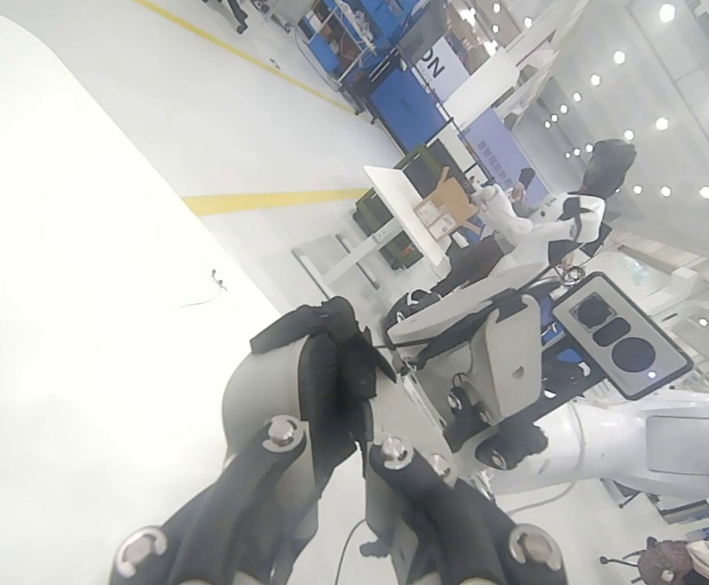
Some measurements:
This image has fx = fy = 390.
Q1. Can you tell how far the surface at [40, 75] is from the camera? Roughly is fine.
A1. 0.5 m

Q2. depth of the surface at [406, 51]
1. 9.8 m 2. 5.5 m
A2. 2

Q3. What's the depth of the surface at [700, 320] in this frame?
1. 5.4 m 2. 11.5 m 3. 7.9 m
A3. 1

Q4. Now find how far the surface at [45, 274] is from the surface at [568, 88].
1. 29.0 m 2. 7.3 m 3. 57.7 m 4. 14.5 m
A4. 2

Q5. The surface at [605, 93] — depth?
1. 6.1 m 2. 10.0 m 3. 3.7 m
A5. 1

